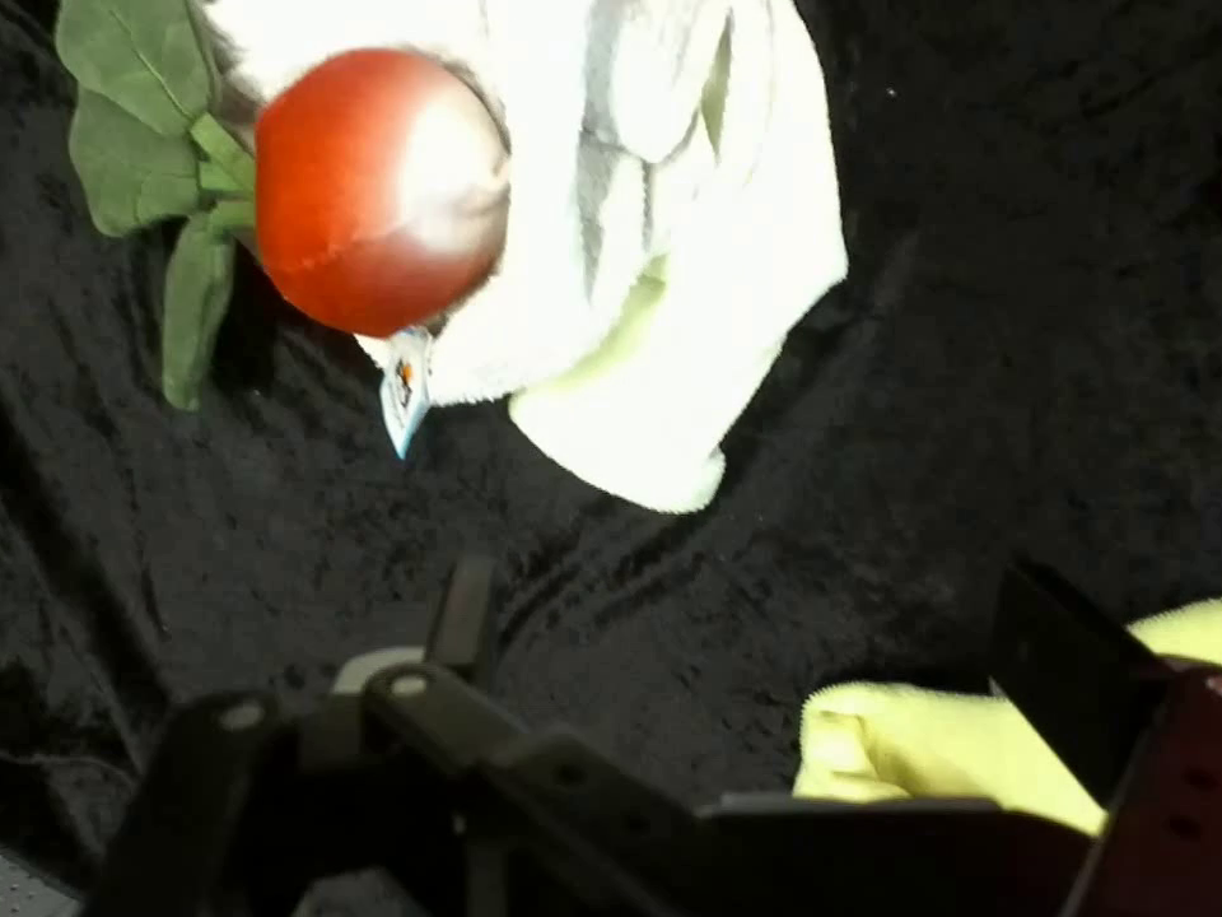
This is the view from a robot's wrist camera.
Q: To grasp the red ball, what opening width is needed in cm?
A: 7.1
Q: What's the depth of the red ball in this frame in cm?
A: 25.8
